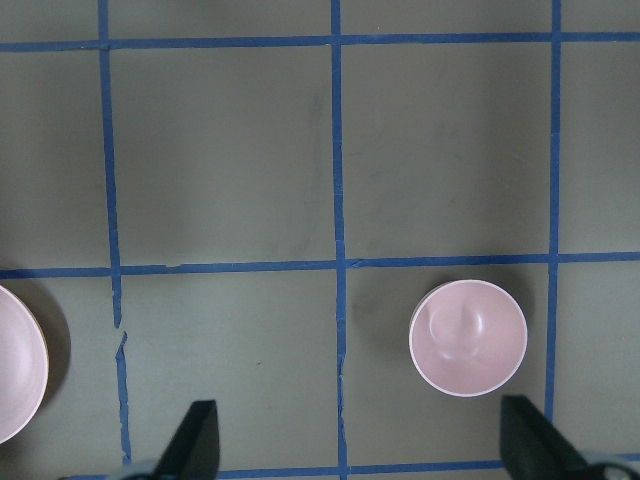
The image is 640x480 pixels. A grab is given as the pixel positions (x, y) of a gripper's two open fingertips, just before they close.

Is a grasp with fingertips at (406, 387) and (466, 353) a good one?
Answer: Yes

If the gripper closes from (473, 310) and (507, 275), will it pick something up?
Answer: Yes

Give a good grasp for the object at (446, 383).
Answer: [[475, 311], [503, 280]]

